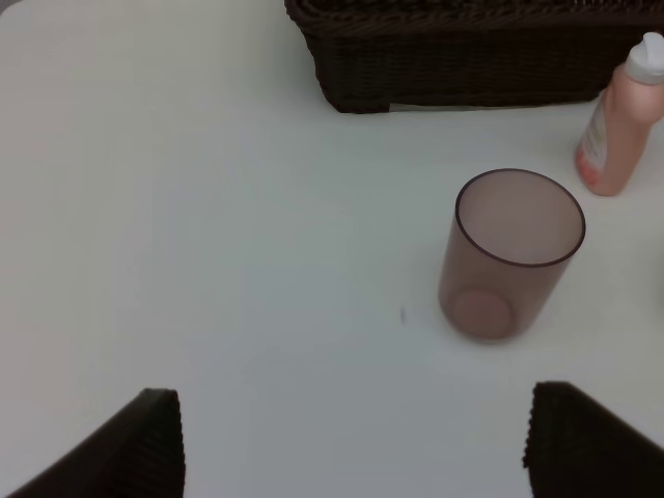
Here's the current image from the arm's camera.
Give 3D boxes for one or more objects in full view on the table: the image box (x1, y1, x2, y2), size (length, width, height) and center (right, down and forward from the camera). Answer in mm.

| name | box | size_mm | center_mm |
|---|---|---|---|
| translucent brown cup | [439, 169, 586, 340] | [66, 66, 98] | [101, 11, 379] |

